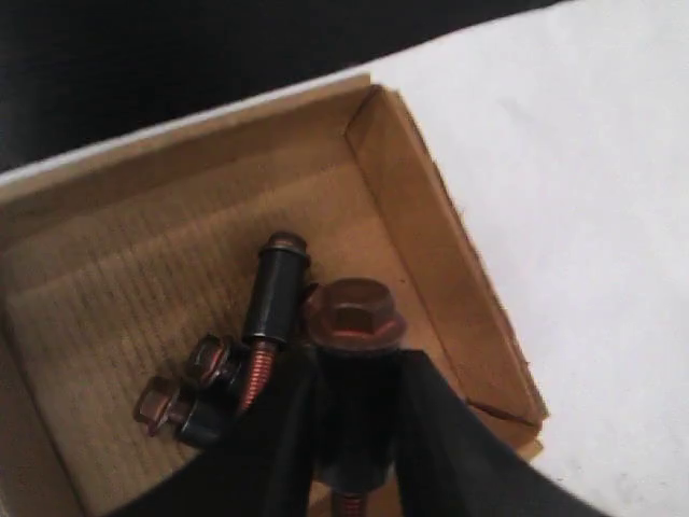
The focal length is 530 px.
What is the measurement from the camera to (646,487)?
295 mm

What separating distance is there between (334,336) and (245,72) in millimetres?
182

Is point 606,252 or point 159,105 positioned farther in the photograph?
point 606,252

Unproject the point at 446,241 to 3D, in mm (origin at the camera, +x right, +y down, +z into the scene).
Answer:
(41, 3, 217)

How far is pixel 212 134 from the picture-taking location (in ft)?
0.645

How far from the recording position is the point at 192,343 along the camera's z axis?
214mm

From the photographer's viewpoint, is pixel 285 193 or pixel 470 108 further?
pixel 470 108

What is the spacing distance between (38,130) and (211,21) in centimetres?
9.2

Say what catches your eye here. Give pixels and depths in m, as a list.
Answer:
- box [432, 237]: 0.223 m

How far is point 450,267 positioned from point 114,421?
0.142 m

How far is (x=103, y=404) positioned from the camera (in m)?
0.198

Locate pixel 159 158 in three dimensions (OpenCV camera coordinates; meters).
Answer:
(-0.067, -0.028, 0.193)

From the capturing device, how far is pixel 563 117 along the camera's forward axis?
1.078 ft

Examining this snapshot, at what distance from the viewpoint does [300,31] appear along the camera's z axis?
0.879ft

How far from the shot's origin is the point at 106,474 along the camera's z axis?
194mm

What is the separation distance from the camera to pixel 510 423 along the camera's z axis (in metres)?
0.218

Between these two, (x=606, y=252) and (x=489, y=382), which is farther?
(x=606, y=252)

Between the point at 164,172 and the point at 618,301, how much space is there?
0.263m
